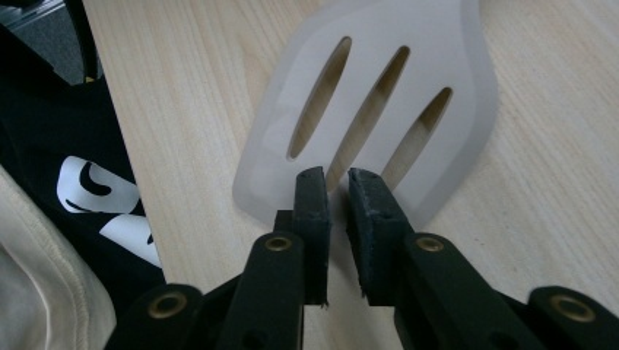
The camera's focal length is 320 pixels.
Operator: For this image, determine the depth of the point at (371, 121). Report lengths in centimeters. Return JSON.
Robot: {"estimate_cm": 12.4}
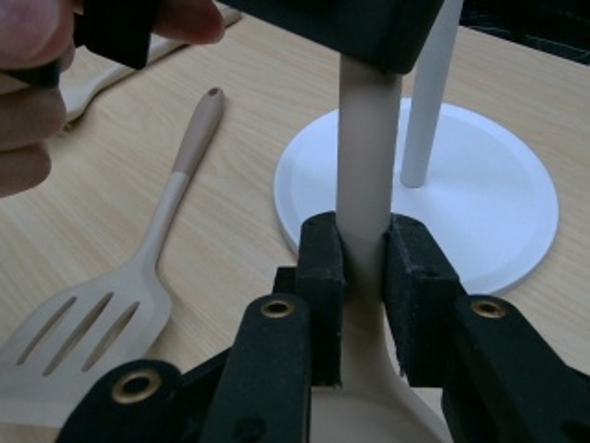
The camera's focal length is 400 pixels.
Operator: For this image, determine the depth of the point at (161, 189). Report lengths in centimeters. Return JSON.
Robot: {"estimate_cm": 32.6}
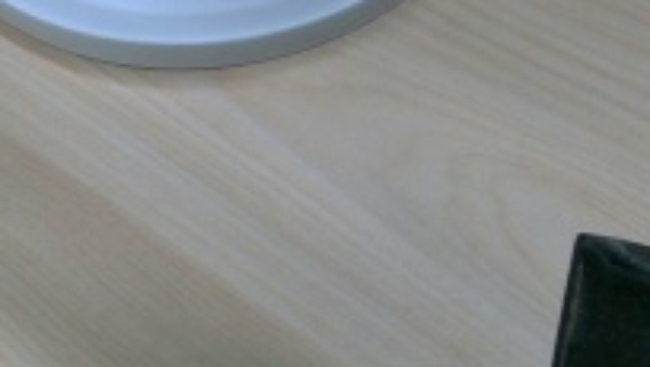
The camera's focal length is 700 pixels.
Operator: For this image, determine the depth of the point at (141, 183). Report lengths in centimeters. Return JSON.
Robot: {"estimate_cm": 19.8}
